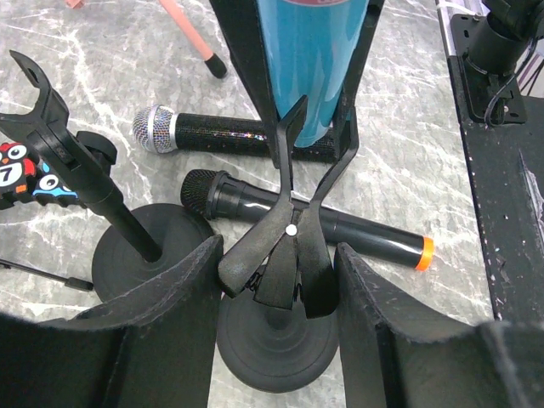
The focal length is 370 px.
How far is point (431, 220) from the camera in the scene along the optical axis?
37.6cm

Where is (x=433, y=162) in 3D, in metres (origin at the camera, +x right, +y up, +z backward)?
(0.186, 0.048, -0.409)

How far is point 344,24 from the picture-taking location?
0.380 feet

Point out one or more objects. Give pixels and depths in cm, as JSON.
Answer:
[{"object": "empty clip", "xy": [49, 127], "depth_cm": 19.4}, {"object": "owl tag", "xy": [6, 170], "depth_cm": 38.5}]

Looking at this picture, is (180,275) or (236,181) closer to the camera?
(180,275)

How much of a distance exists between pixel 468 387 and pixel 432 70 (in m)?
0.520

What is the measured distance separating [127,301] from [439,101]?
0.467m

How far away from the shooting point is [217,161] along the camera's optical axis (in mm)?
412

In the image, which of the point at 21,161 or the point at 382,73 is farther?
the point at 382,73

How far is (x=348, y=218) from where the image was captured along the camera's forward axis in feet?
1.119

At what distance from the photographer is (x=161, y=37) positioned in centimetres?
50.7

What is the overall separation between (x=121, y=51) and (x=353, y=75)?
41.7 cm

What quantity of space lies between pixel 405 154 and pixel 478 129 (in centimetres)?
10.5

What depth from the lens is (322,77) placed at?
0.471 ft

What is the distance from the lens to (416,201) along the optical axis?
38.7 centimetres

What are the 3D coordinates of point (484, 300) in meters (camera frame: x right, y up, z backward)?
(0.204, -0.092, -0.336)

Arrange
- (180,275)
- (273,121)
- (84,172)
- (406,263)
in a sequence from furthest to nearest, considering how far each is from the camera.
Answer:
(406,263)
(84,172)
(273,121)
(180,275)

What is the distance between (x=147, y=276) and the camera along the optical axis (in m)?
0.333
